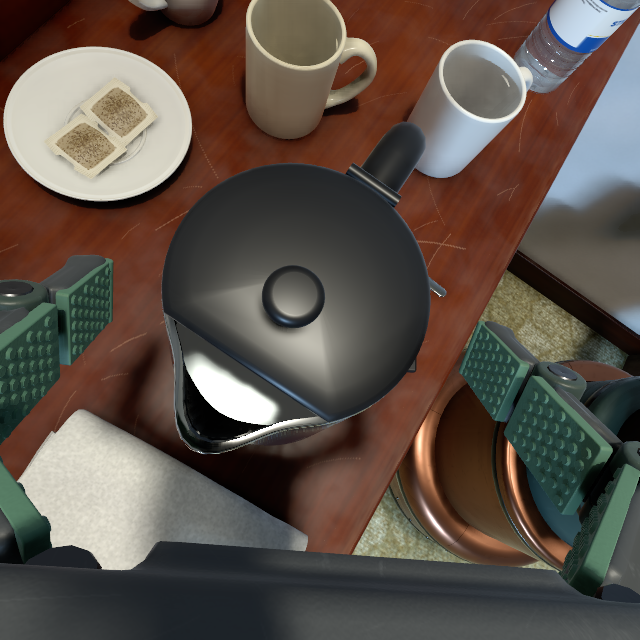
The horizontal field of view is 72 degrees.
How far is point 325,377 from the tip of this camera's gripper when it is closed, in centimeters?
2.7

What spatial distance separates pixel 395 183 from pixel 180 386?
5.66 inches

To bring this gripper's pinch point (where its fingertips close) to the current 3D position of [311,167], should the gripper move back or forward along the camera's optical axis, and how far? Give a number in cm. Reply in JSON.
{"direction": "forward", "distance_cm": 3.2}

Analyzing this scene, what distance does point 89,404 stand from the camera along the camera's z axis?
13.72 inches

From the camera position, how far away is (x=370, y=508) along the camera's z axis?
372 millimetres

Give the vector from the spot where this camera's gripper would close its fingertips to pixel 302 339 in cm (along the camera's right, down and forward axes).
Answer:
(0.0, 0.8, 0.9)

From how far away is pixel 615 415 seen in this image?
25.55 inches

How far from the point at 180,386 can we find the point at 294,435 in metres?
0.082

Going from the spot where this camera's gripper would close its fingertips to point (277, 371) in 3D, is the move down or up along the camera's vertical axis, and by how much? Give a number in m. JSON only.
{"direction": "down", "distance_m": 0.021}

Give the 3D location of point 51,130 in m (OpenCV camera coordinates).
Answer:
(-0.231, -0.163, 0.379)

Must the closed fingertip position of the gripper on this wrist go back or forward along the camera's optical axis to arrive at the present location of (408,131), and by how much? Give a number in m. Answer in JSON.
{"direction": "forward", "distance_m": 0.061}

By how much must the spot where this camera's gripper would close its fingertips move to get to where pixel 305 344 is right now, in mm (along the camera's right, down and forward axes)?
(1, 10, 9)

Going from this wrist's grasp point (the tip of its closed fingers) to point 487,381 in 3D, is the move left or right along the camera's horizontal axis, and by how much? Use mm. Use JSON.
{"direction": "right", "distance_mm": 69}

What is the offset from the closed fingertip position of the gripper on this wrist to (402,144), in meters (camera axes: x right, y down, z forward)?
(0.050, -0.090, 0.056)

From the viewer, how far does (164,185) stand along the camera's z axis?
0.397 m

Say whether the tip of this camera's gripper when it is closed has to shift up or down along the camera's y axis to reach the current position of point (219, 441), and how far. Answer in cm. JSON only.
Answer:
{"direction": "down", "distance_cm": 4.9}

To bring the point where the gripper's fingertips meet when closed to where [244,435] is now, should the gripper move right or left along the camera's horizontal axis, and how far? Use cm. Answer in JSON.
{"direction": "left", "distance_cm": 2.4}

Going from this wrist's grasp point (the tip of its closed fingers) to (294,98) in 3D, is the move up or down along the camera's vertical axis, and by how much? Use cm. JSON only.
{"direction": "up", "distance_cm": 18.6}

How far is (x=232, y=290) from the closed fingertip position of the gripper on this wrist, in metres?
0.032

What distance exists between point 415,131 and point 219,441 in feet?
0.603
